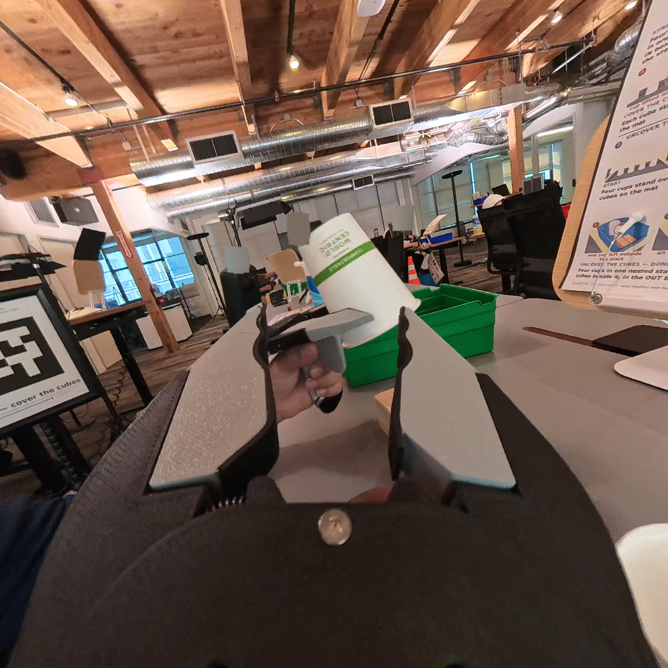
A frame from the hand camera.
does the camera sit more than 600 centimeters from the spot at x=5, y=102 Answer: no
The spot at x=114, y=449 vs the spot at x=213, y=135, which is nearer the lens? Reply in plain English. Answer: The spot at x=114, y=449 is nearer the lens.
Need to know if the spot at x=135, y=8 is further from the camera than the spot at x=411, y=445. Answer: yes
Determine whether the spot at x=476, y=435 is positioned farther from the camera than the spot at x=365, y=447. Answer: no
